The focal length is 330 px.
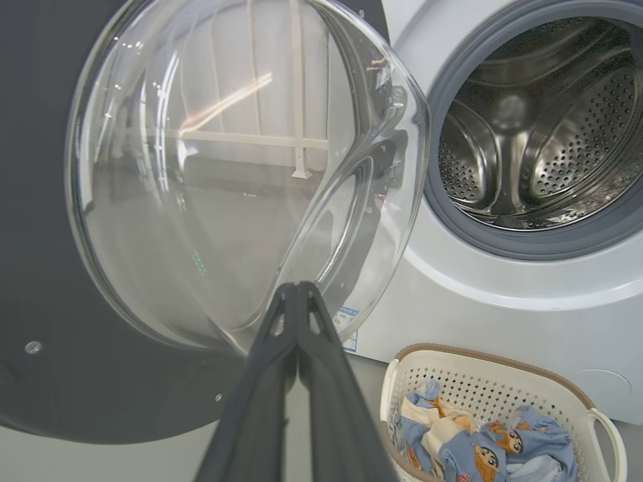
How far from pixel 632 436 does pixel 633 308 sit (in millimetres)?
266

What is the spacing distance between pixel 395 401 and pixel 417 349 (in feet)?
0.293

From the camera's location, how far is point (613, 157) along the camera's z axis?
0.613m

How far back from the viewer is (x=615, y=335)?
18.80 inches

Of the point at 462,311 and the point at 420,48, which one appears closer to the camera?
the point at 420,48

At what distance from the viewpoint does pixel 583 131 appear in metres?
0.613

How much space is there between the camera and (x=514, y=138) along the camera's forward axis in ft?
2.205

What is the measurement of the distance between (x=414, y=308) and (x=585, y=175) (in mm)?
433

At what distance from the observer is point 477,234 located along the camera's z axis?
0.482 meters

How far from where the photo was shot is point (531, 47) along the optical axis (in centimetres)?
56.3

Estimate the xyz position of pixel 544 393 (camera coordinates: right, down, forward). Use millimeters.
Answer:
(335, 230, 509)

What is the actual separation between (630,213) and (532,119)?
0.987ft

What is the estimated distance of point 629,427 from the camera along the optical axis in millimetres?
557

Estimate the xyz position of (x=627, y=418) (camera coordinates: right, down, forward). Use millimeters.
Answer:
(504, 293, 546)

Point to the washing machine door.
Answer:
(147, 201)

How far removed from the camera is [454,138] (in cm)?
71.2

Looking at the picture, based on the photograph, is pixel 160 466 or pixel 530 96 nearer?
pixel 160 466
